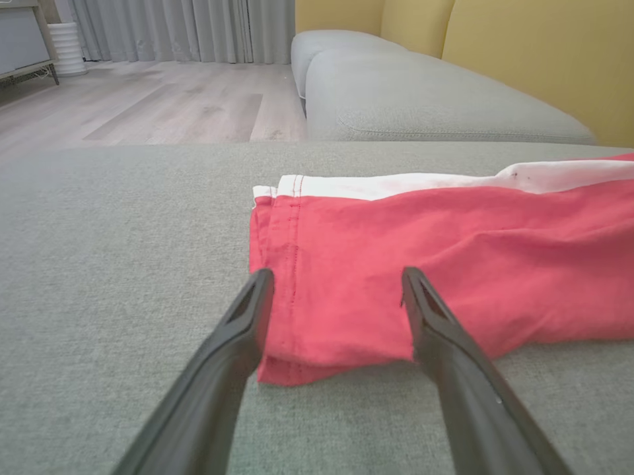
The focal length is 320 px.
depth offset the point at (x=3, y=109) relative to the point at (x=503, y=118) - 123.4 cm
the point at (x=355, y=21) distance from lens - 240.9 cm
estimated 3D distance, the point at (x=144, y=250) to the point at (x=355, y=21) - 275.8 cm
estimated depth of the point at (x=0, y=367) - 14.4 cm
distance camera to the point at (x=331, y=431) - 12.2 cm
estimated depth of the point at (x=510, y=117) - 60.2 cm
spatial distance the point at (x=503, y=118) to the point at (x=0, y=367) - 73.3 cm
